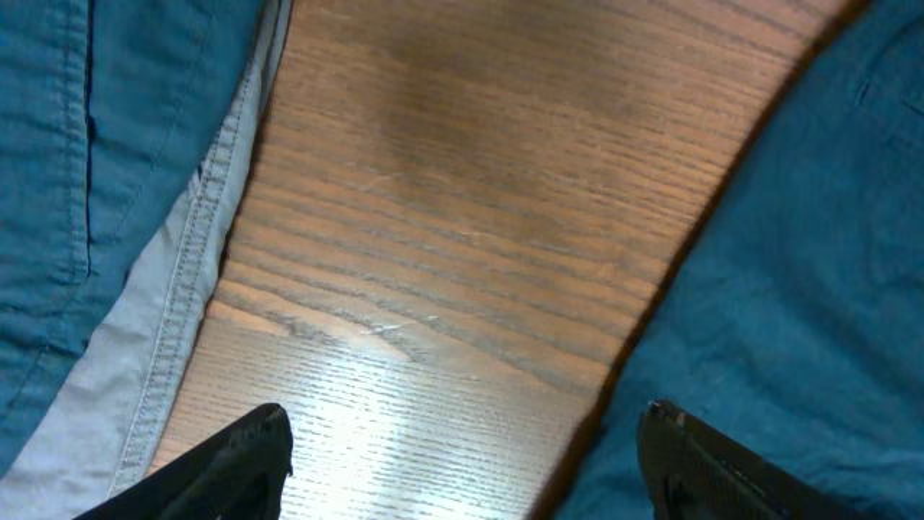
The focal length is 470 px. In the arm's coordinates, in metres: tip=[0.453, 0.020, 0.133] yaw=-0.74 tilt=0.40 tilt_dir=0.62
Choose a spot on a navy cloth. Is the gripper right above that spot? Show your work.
Navy cloth: pixel (781, 347)
Going straight down, the gripper lands at: (439, 310)
Offset right in the picture ≈ 0.182 m
Offset up in the picture ≈ -0.020 m
Picture right, in the arm's axes = (cos(yaw), sin(yaw)) = (cos(-0.74), sin(-0.74)) = (0.738, -0.674)
Picture up, in the arm's axes = (-sin(yaw), cos(yaw)) = (0.674, 0.738)
Move = offset right × picture right + offset up × picture up = 0.182 × (0.738, -0.674) + (-0.020) × (0.674, 0.738) = (0.121, -0.137) m
Goal = tip + move = (0.453, 0.020) + (0.121, -0.137) = (0.574, -0.117) m
Distance to move = √(0.121² + (-0.137)²) = 0.183 m
Lined up (within 0.02 m)? 0.183 ≥ 0.02, so no
